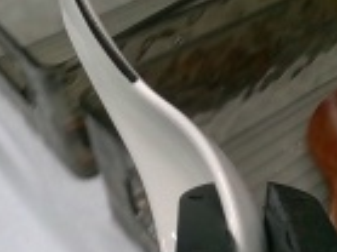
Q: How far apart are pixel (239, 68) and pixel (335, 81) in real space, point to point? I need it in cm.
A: Around 9.4 cm.
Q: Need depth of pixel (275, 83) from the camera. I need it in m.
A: Around 0.313 m.
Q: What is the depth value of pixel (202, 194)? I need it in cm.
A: Around 9.5 cm.
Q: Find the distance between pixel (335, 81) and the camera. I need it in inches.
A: Around 13.7 in.
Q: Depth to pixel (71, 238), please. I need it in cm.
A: Around 26.7 cm.
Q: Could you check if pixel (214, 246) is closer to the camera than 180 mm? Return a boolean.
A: True
